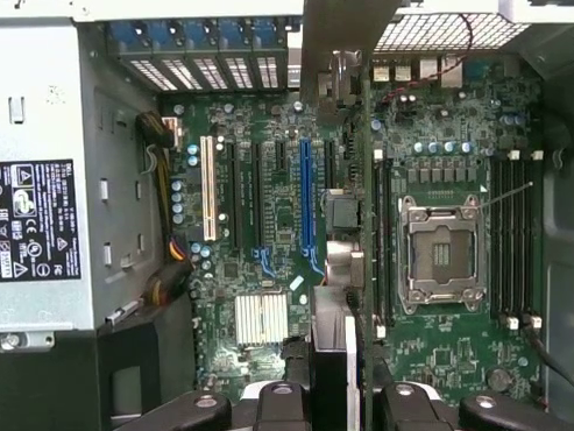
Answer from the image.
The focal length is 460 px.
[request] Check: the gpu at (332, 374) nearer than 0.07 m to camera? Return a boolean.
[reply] false
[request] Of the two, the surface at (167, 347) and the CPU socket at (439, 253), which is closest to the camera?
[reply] the surface at (167, 347)
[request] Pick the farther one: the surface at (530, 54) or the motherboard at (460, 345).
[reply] the motherboard at (460, 345)
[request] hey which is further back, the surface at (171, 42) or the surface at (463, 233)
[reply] the surface at (463, 233)
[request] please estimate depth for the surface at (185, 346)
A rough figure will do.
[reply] 0.36 m
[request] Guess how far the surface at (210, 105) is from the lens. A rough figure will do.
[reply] 0.39 m
